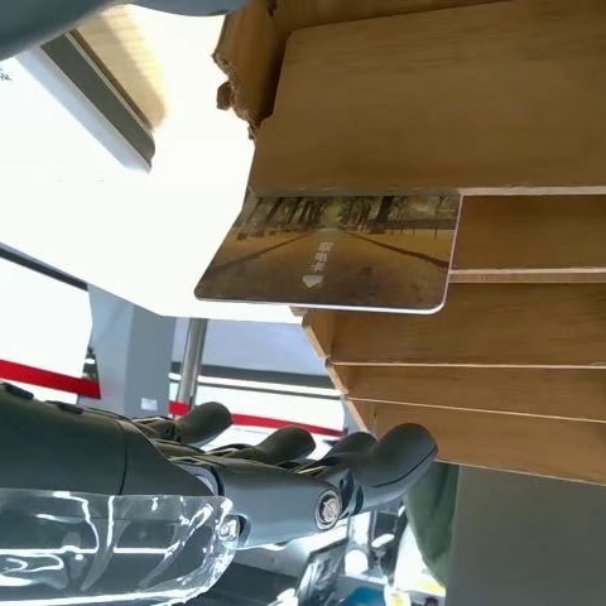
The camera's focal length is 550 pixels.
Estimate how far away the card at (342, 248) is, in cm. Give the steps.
Physical size ≈ 5.2 cm
Edge pixels: (223, 242), (450, 254)
Size in the image = sqrt((450 - 223)^2 + (254 - 242)^2) = 227 px
Depth = focal length * physical size / size in the image = 550 * 5.2 / 227 = 12.6 cm
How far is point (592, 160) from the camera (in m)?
0.110
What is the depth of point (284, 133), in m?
0.140
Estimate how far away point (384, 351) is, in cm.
19.1
